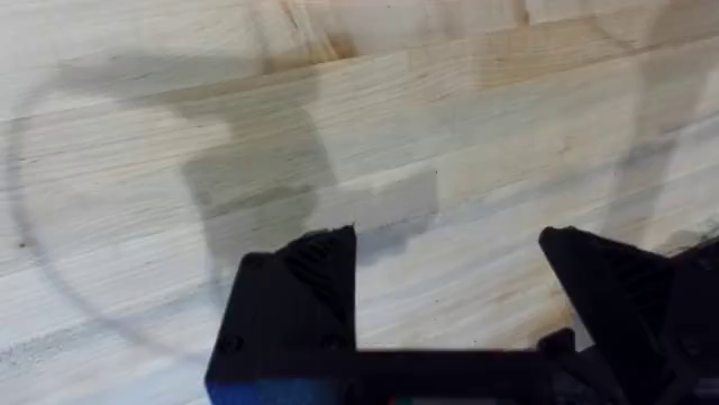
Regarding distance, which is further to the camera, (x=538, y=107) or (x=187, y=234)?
(x=538, y=107)

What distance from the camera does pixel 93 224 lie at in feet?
0.900

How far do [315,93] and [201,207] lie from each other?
11.8 cm

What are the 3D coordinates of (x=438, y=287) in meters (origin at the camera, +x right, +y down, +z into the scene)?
(0.077, 0.076, 0.383)

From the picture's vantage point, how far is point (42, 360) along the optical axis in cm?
28.0

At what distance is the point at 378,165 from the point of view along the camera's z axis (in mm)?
337

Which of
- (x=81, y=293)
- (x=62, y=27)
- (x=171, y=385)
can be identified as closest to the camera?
(x=62, y=27)

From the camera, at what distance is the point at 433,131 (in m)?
0.348

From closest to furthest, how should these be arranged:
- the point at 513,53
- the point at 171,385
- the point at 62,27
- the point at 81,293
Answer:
the point at 62,27 < the point at 81,293 < the point at 171,385 < the point at 513,53

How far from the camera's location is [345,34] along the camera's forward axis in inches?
12.07

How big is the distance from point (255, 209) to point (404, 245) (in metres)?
0.134

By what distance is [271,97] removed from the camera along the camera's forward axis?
11.70 inches

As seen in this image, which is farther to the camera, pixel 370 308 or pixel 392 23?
pixel 370 308

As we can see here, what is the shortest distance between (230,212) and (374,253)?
0.410ft

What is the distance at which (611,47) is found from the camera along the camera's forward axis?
0.396 meters

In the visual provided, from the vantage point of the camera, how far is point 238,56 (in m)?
0.285

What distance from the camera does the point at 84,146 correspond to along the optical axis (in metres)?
0.264

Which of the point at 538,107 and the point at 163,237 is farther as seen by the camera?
the point at 538,107

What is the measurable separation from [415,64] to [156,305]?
0.887 feet

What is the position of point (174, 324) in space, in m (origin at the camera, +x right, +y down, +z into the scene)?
(-0.136, 0.088, 0.306)

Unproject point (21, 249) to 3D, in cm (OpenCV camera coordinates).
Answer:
(-21.5, 2.7, 26.3)

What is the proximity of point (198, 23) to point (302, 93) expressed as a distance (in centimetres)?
8.2

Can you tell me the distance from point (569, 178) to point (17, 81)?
1.481ft
